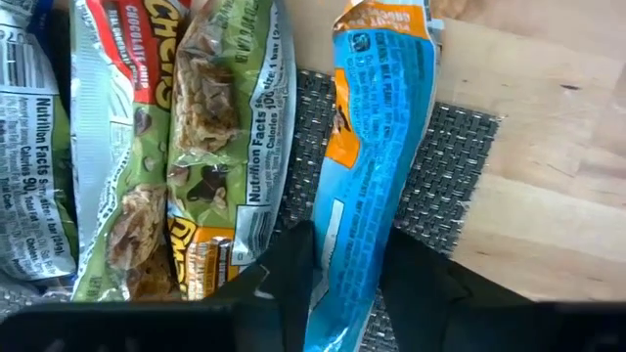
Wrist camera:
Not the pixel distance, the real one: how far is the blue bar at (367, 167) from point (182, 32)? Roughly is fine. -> 3 in.
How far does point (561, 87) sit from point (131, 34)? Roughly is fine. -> 5 in.
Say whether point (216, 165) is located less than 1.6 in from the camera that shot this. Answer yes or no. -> No.
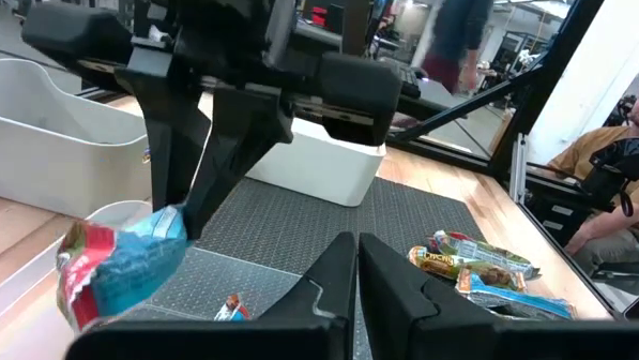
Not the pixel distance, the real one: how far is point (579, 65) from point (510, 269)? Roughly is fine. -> 146 in.
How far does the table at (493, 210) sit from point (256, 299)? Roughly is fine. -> 20 in.
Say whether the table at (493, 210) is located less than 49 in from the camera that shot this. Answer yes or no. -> Yes.
